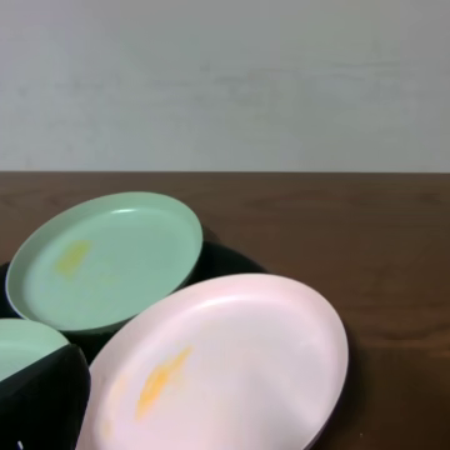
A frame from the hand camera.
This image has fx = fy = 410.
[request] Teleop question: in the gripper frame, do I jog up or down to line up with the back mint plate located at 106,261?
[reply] down
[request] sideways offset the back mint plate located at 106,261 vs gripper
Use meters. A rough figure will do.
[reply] 0.17 m left
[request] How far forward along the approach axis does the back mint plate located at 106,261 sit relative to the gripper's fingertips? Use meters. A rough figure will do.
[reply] 0.28 m
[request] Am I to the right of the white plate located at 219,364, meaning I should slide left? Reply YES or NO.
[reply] YES
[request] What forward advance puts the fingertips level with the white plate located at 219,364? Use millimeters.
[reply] 149 mm
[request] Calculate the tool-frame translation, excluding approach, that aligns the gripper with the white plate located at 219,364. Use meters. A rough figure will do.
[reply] 0.04 m left, 0.14 m down
